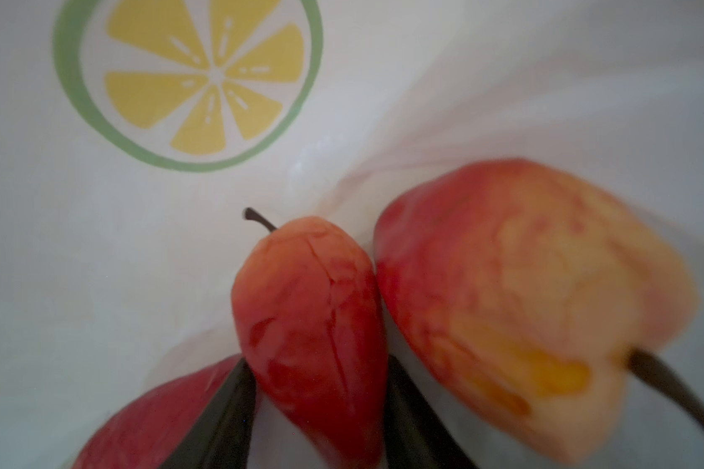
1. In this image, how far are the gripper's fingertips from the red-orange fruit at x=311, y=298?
1.2 in in a straight line.
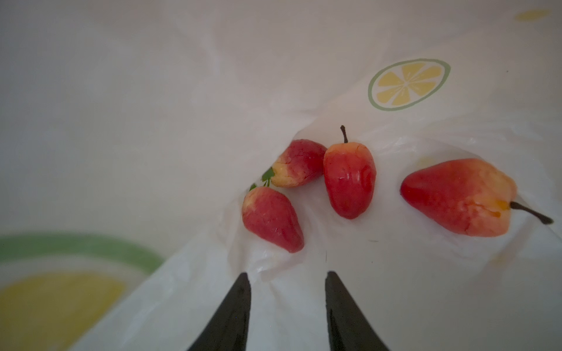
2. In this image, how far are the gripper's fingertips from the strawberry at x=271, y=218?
3.5 in in a straight line.
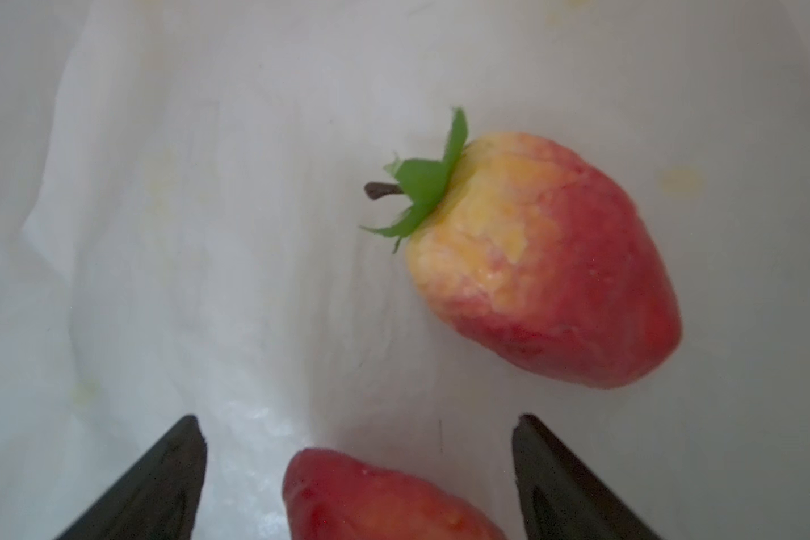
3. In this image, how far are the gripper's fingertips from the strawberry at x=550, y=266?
2.4 in in a straight line.
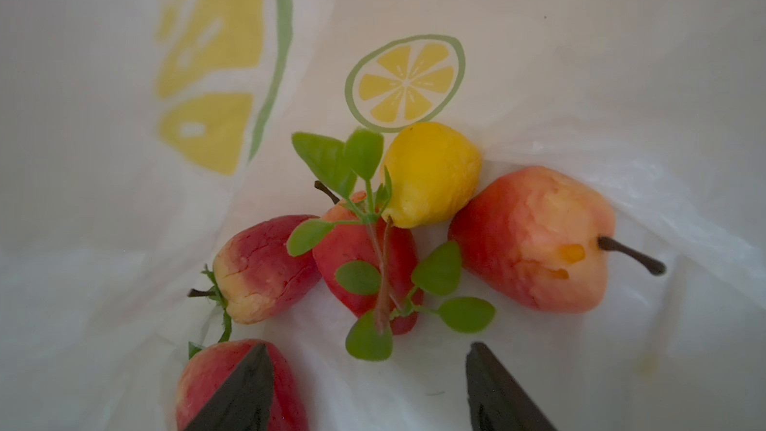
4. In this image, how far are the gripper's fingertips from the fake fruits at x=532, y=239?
3.1 in in a straight line.
